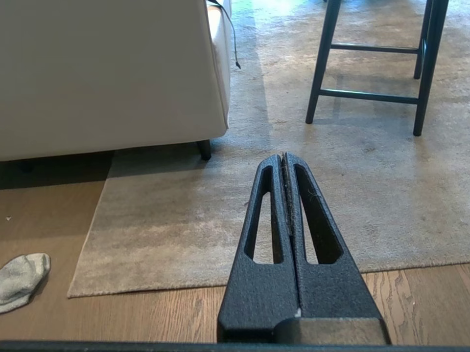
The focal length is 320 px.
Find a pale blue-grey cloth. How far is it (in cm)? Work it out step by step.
Position in the image: (15, 282)
Edges: (4, 265), (30, 299)
Size in the image = √((30 − 4)² + (299 − 265)²) = 43 px
Real size ≈ 10.9 cm
Depth = focal length × real size / size in the image = 320 × 10.9 / 43 = 81.1 cm
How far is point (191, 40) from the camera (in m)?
0.710
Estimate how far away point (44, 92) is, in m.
0.782
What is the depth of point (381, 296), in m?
0.736
